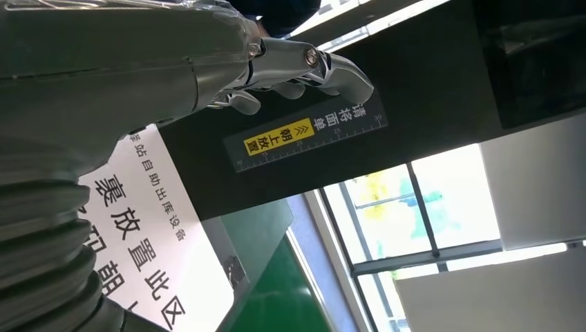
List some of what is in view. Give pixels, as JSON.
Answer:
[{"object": "post", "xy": [428, 84]}]

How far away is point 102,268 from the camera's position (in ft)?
0.959

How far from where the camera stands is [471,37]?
29.4 cm
